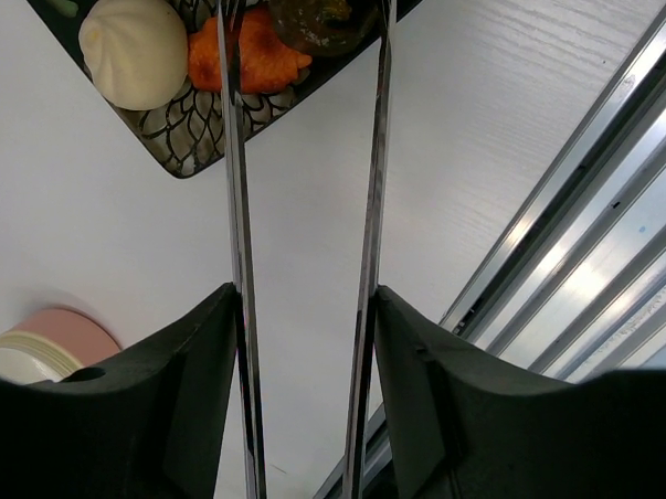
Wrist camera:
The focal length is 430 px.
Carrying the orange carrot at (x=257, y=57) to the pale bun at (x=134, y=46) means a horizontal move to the left in the frame.
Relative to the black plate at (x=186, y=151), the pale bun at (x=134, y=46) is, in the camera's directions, 1cm left, 4cm up and 5cm back.
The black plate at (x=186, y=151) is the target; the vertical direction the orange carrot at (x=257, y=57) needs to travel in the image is down.
